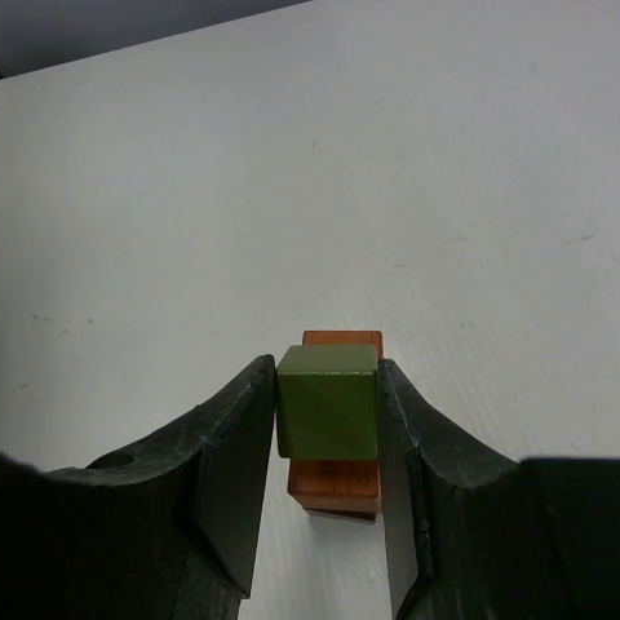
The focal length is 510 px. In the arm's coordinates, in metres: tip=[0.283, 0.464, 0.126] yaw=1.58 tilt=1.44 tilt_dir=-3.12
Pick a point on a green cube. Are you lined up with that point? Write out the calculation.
Green cube: pixel (328, 411)
Spot straight below the gripper: (324, 371)
Offset right in the image ≈ 0.002 m
Offset up in the image ≈ -0.012 m
Image right, in the arm's axes = (cos(yaw), sin(yaw)) = (cos(1.58), sin(1.58)) = (-0.009, 1.000)
Image up, in the arm's axes = (-sin(yaw), cos(yaw)) = (-1.000, -0.009)
Move = offset right · image right + offset up · image up = 0.002 · (-0.009, 1.000) + (-0.012) · (-1.000, -0.009) = (0.012, 0.002) m
Target = tip + move = (0.283, 0.464) + (0.012, 0.002) = (0.295, 0.466) m
Distance to move = √(0.012² + 0.002²) = 0.012 m
Lined up (within 0.02 m)? 0.012 < 0.02, so yes
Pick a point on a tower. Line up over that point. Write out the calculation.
Tower: pixel (336, 483)
Spot straight below the gripper: (324, 371)
Offset right in the image ≈ 0.000 m
Offset up in the image ≈ -0.023 m
Image right, in the arm's axes = (cos(yaw), sin(yaw)) = (cos(1.58), sin(1.58)) = (-0.009, 1.000)
Image up, in the arm's axes = (-sin(yaw), cos(yaw)) = (-1.000, -0.009)
Move = offset right · image right + offset up · image up = 0.000 · (-0.009, 1.000) + (-0.023) · (-1.000, -0.009) = (0.023, 0.000) m
Target = tip + move = (0.283, 0.464) + (0.023, 0.000) = (0.306, 0.464) m
Distance to move = √(0.023² + 0.000²) = 0.023 m
Already lined up (within 0.02 m)? 0.023 ≥ 0.02, so no
